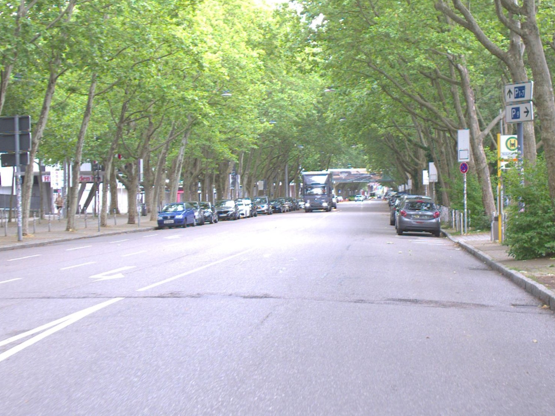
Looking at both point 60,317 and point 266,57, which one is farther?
point 266,57

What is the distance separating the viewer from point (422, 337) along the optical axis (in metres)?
14.0

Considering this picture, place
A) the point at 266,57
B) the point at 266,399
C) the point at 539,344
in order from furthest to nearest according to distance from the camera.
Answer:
1. the point at 266,57
2. the point at 539,344
3. the point at 266,399

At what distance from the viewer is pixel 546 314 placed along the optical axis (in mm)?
17749

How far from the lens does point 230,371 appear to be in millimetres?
10903

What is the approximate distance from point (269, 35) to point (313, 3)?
29.1 meters

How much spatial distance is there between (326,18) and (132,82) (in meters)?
17.7

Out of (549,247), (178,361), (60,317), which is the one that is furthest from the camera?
(549,247)

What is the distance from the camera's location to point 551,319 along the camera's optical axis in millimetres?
16941

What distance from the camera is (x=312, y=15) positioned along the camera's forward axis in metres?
53.4

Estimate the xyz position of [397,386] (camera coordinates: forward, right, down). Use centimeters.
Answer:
(1041, 97, 143)

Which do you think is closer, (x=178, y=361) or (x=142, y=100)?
(x=178, y=361)

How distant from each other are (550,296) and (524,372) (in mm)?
8949

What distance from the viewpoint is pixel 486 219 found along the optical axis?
50577mm

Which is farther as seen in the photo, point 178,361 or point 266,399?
point 178,361

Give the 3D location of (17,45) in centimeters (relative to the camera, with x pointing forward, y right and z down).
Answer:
(4125, -833, -518)

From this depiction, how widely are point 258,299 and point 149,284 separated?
3.74 meters

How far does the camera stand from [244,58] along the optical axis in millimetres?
72266

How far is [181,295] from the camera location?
1864 cm

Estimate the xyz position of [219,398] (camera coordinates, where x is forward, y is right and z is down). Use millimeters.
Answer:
(9441, -422, 1385)

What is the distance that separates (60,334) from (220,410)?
4839 millimetres

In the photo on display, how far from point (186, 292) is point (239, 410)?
406 inches

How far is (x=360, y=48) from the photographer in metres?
59.8
